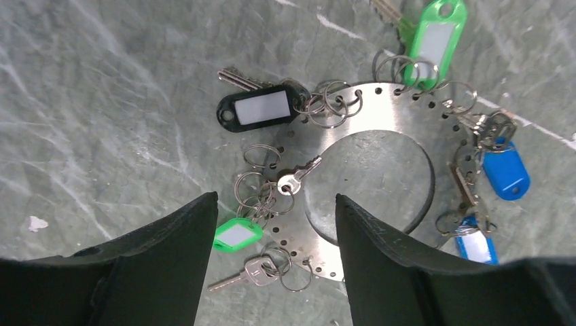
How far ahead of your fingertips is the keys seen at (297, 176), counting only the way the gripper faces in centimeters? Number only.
3.1

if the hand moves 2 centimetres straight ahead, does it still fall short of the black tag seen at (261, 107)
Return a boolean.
True

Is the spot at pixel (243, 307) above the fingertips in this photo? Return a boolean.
False

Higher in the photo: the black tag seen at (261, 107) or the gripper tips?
The black tag seen at (261, 107)

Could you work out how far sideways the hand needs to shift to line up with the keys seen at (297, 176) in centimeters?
right by 1.2

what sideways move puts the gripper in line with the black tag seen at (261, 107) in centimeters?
left by 0.9

